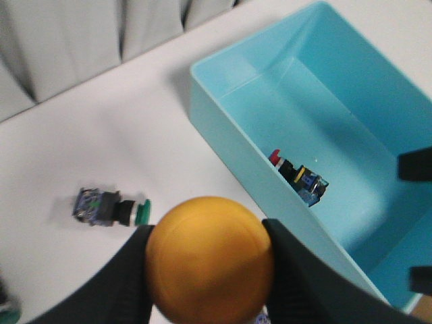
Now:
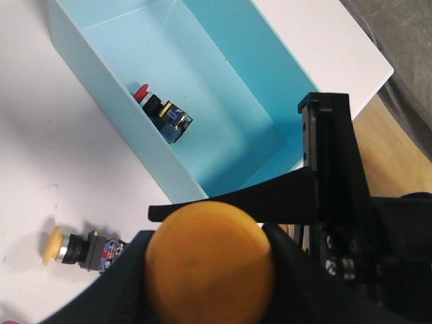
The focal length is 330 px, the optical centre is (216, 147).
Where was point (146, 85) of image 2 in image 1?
[277, 150]
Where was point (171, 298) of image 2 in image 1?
moved
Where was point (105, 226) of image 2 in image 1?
hidden
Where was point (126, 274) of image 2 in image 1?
on the gripper
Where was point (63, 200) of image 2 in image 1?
hidden
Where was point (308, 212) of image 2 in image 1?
moved
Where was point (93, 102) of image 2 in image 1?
[227, 169]
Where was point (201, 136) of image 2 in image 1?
[335, 199]
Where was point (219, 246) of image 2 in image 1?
moved
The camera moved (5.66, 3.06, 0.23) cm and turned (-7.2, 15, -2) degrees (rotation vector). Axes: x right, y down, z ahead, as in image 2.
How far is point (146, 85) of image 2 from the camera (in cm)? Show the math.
Match in image 1: (277, 150)
Lens distortion: small
Without the rotation = (277, 150) rotated by (7.2, -15, 2) degrees = (190, 109)
Shift in x = 190 - 146 = 44 px
Pixels from centre = 190 - 216 = -26 px
Depth = (focal length * move right - pixels from centre * move ahead) / shift = (330 * 5.66 - (-26) * 0.23) / 44 = (1867.8 - (-5.98)) / 44 = 1873.78 / 44 = 42.6 cm
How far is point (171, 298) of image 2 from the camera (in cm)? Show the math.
Match in image 1: it moved, so can't triangulate
Depth by eye ≈ 8.4 cm
